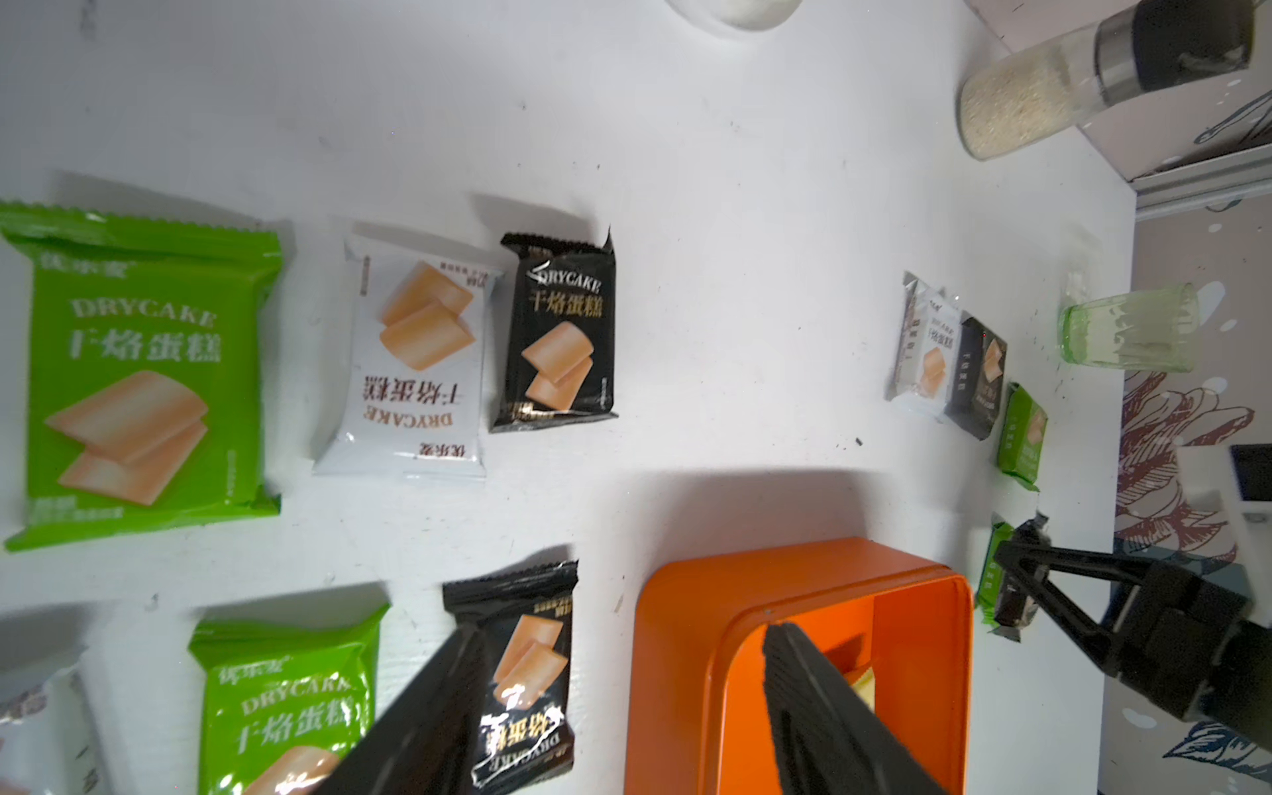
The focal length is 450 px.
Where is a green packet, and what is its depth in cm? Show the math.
Position in the image: (143, 418)
Edges: (140, 219), (146, 530)
Size in pixels = sqrt((146 - 140)^2 + (530 - 219)^2) = 311 px
True size ≈ 7.9 cm
Depth = focal length * true size / size in pixels = 450 * 7.9 / 311 = 11.4 cm
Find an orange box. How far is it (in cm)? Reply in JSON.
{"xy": [885, 622], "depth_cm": 28.9}
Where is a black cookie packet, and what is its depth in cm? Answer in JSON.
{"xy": [974, 404], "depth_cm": 33.7}
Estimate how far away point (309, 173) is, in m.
0.149
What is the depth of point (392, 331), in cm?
14.8
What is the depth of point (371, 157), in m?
0.157
